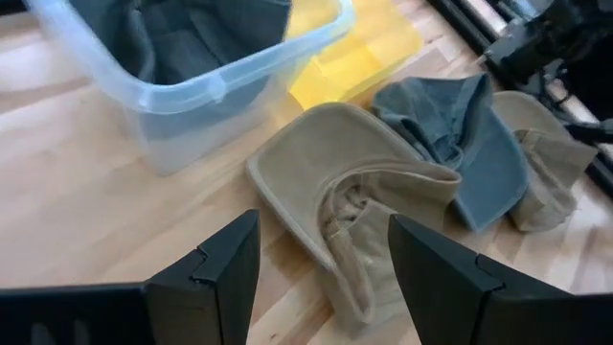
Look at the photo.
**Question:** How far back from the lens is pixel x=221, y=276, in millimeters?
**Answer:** 65 millimetres

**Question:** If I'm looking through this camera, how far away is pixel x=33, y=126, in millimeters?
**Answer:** 264 millimetres

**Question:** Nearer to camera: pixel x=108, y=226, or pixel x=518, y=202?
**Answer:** Pixel x=108, y=226

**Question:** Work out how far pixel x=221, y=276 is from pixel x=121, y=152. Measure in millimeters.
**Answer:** 270 millimetres

